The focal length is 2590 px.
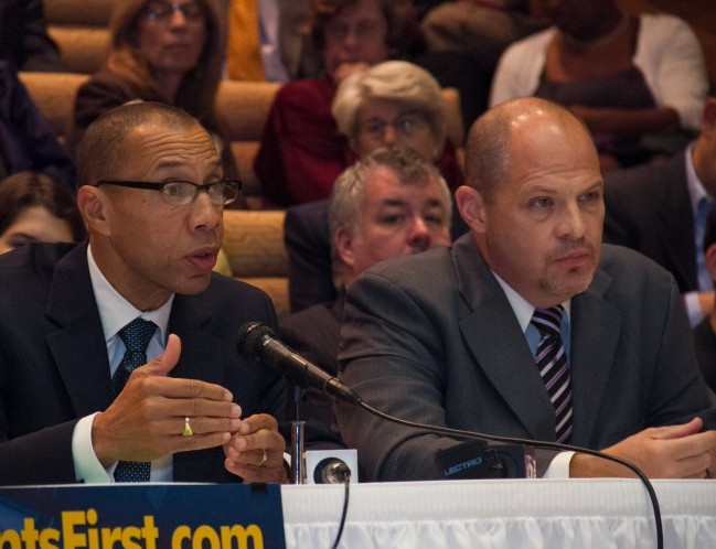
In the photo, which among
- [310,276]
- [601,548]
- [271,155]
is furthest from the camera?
[271,155]

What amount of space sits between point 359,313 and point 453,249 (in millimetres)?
339

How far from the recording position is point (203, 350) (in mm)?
5137

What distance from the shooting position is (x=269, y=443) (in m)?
4.28

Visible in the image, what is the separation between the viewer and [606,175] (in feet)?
29.9

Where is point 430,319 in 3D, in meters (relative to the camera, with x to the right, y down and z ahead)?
(0.15, 0.09, 5.29)

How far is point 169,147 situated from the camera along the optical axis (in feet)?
16.5

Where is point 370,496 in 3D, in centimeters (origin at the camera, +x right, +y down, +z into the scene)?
(2, 31, 363)

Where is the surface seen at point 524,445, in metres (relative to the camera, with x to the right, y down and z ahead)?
(0.27, 0.28, 4.15)

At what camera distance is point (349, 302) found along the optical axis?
5.55 metres

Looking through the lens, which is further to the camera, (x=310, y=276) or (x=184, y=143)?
(x=310, y=276)

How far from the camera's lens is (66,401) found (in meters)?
4.85

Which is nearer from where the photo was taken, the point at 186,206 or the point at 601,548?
the point at 601,548

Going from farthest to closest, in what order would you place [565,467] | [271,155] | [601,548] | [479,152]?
[271,155], [479,152], [565,467], [601,548]

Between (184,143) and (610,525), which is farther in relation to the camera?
(184,143)

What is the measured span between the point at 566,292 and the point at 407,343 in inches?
13.5

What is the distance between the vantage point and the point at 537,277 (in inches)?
209

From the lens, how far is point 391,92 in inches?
358

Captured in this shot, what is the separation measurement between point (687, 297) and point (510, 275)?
2.85m

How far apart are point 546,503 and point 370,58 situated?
21.8ft

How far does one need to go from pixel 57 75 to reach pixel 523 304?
4879 millimetres

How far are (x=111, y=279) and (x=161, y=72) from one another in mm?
4074

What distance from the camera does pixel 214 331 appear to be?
5.25m
